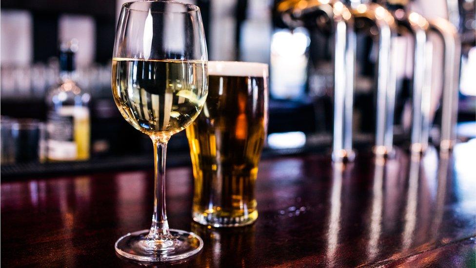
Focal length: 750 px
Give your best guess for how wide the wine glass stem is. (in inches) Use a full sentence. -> The wine glass stem is approximately 0.4 inches in width.
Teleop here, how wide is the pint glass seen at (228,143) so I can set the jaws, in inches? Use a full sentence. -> The real width of the pint glass seen at (228,143) is roughly 2.7 inches.
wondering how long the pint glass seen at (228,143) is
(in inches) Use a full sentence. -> The actual length of the pint glass seen at (228,143) is close to 5.9 inches.
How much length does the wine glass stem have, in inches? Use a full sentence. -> The object referred to as the wine glass stem is roughly 3.3 inches long.
